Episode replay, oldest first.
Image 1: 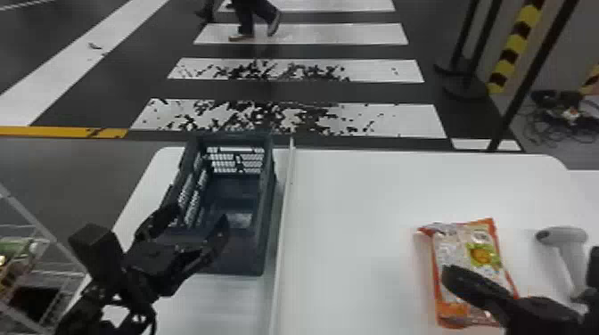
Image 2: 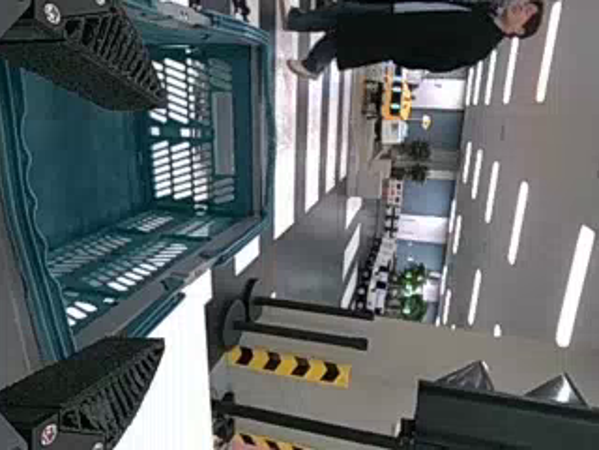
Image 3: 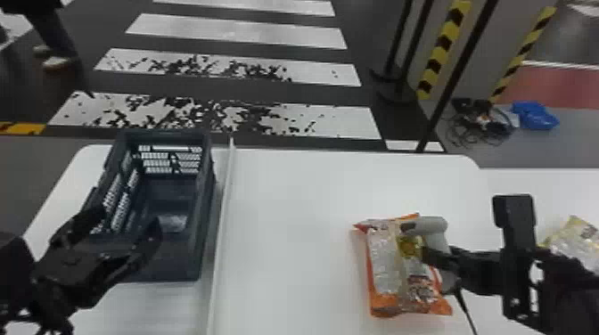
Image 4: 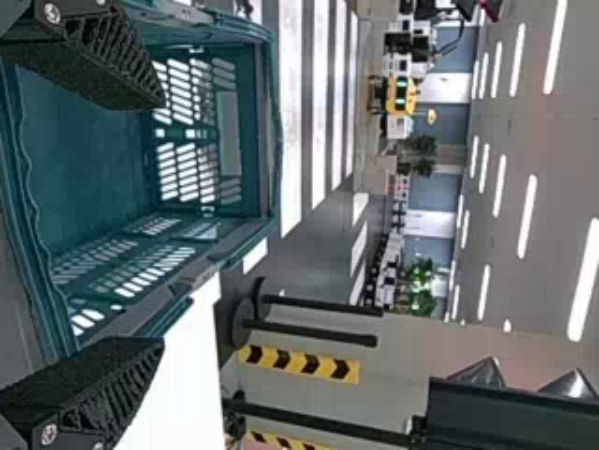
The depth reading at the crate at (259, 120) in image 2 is 1.4 feet.
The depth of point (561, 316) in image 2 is 13.4 feet.
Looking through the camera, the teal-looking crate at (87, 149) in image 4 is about 1.3 feet away.
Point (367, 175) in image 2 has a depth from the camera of 22.3 feet.
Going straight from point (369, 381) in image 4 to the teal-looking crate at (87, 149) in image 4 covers 7.8 feet.
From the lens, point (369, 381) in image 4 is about 8.1 feet away.
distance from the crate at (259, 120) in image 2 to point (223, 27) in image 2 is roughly 0.4 feet
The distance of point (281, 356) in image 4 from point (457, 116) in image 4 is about 37.2 feet.
